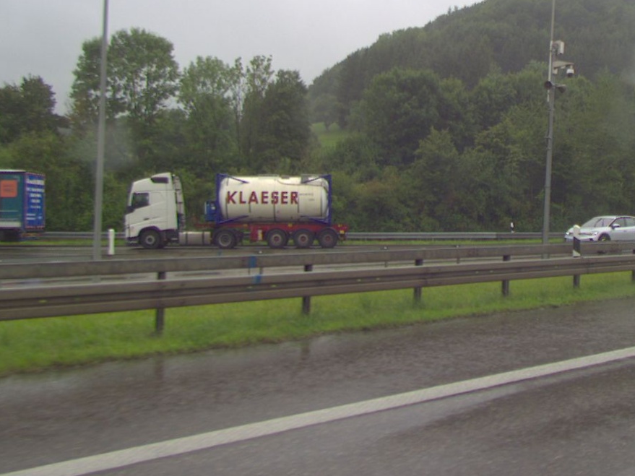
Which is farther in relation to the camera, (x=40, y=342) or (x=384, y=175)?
(x=384, y=175)

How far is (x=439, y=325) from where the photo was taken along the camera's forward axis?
9.65 m

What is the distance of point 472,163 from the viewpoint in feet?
252

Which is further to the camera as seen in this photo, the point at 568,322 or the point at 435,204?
the point at 435,204

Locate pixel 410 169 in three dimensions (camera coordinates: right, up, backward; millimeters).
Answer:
(10495, 7345, -78939)

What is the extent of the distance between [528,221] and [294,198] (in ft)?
149

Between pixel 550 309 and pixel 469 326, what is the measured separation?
2488mm

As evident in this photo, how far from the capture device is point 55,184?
232 ft

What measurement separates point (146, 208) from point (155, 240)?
1.64m

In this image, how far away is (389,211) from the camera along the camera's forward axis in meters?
75.2

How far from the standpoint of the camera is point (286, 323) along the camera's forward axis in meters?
8.93

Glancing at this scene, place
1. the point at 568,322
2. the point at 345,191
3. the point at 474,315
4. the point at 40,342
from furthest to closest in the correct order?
the point at 345,191 > the point at 474,315 > the point at 568,322 > the point at 40,342

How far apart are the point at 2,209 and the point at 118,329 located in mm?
33184

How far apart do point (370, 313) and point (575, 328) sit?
276 cm

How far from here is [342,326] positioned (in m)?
9.12

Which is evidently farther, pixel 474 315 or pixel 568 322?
pixel 474 315

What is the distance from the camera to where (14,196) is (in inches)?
1524

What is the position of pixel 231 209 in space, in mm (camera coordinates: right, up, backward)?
(-4403, 1461, -38631)

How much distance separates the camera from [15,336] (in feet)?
30.4

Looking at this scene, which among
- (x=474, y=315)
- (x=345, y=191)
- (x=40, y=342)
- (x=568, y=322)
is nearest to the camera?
(x=40, y=342)

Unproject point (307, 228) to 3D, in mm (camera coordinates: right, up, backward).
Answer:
(-419, 496, -38441)

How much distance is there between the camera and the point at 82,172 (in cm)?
7232

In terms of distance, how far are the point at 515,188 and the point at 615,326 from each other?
71162mm
